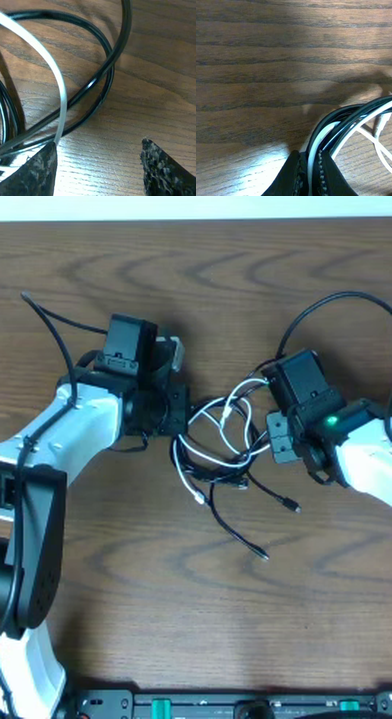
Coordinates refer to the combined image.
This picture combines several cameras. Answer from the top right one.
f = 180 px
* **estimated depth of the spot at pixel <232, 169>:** 105 millimeters
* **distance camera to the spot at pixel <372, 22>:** 117 millimeters
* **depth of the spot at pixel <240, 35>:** 99 millimeters
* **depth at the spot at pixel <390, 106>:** 100 millimeters
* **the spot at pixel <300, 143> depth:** 113 millimeters
